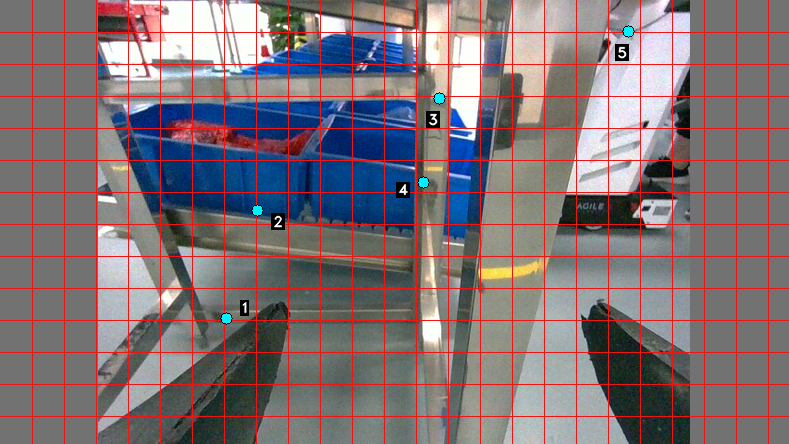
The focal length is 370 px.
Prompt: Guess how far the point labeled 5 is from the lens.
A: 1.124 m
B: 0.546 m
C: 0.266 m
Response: A

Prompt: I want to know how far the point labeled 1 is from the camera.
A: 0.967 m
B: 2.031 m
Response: A

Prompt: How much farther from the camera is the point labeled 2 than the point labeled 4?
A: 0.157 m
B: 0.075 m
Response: A

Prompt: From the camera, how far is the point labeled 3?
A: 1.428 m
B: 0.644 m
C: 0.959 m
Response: B

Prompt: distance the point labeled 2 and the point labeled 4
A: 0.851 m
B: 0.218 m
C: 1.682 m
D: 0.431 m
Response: D

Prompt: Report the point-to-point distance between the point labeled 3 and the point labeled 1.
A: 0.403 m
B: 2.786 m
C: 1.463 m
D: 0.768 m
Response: D

